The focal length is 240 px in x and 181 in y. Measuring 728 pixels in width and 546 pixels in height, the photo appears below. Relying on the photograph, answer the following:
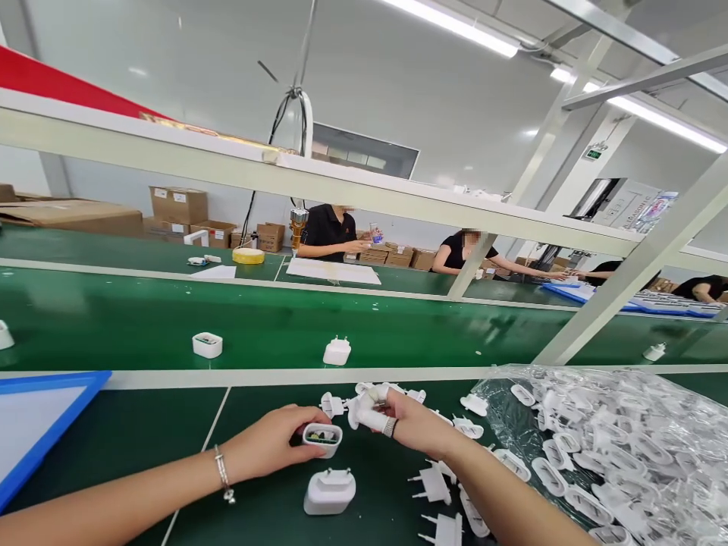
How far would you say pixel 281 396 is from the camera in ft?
1.499

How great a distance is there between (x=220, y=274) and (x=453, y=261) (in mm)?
1323

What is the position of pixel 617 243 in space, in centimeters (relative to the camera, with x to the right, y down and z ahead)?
(48.1, -7.5, 43.8)

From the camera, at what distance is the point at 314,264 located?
1.100 meters

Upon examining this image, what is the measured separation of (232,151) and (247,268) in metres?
0.818

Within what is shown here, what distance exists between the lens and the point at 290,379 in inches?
17.15

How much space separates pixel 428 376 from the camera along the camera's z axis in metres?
0.461

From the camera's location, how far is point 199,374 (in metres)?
0.428

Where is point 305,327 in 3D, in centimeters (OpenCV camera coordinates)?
(-23.3, 28.7, 97.3)

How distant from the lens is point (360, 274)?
1.060 metres

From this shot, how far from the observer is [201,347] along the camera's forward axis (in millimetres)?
464

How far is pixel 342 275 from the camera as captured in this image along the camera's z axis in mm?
999

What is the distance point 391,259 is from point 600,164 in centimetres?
414.0

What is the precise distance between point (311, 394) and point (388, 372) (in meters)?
0.154

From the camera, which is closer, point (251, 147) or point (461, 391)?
point (251, 147)

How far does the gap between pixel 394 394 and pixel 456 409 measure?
0.211 meters

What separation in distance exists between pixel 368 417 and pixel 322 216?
47.28 inches

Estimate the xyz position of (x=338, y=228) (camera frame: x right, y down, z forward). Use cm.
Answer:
(-14.3, -33.1, 136.7)

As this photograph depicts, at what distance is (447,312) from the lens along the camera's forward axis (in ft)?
3.535
